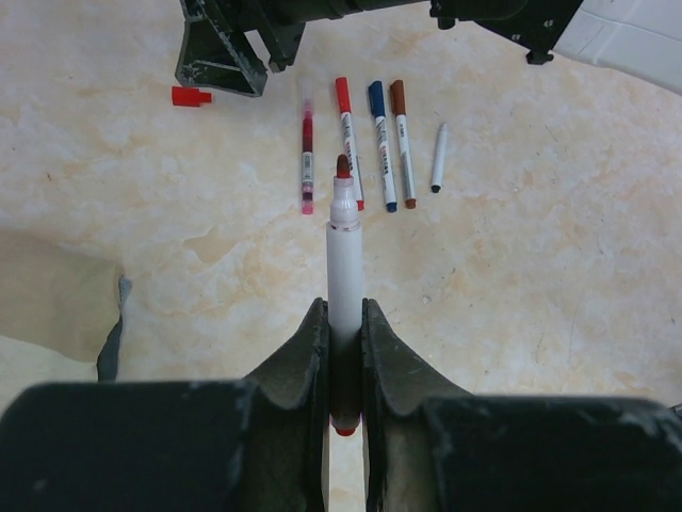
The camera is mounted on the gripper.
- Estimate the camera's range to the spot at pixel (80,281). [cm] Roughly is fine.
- Its depth is about 28 cm.
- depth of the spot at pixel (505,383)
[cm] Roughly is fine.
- Estimated at 40 cm.
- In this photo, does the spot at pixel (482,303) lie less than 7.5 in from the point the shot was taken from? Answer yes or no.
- no
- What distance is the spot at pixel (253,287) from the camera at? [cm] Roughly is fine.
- Estimated at 35 cm.
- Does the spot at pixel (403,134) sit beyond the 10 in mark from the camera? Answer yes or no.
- yes
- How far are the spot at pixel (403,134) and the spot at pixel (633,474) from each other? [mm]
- That's roughly 417 mm.
